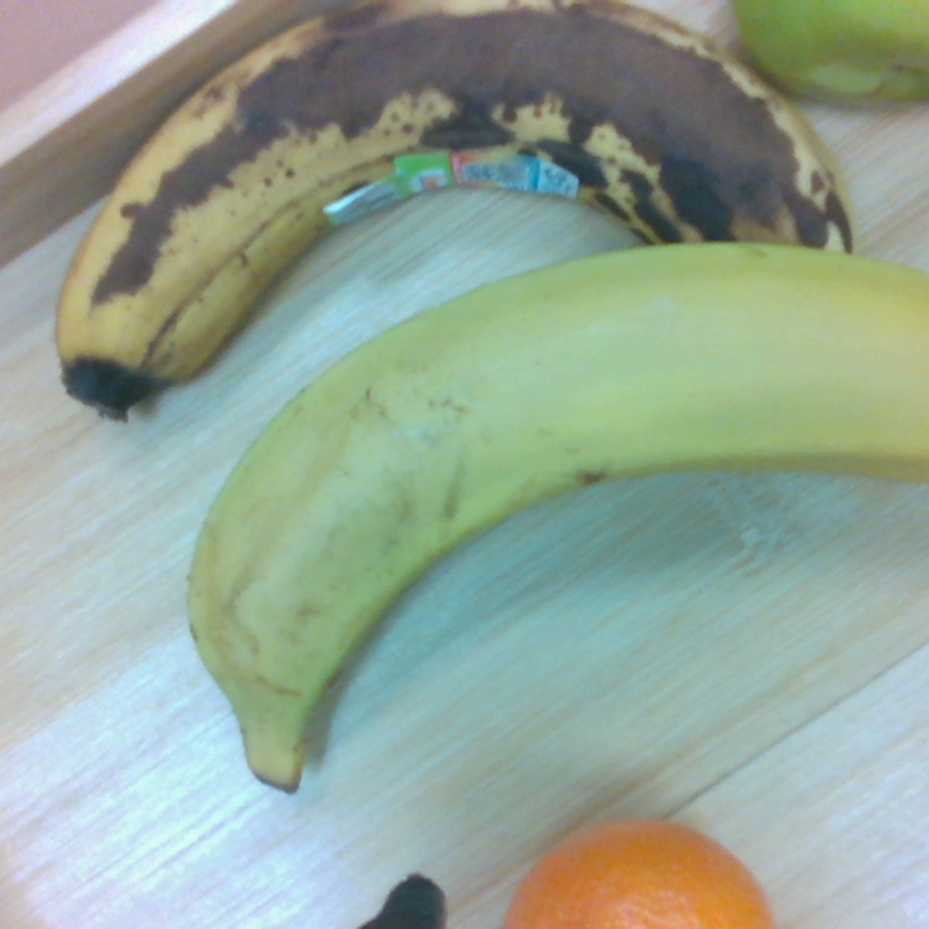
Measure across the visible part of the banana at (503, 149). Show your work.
True size: about 13.1 cm
Edges: (79, 247), (771, 88)
Size in the image = sqrt((771 - 79)^2 + (247 - 88)^2) = 710 px
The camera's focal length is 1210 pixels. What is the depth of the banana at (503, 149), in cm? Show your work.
Depth = focal length * true size / size in the image = 1210 * 13.1 / 710 = 22.3 cm
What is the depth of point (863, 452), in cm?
19.7
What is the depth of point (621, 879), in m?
0.194
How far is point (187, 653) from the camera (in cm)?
24.3
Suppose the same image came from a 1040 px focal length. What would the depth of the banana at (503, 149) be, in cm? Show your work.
Depth = focal length * true size / size in the image = 1040 * 13.1 / 710 = 19.2 cm
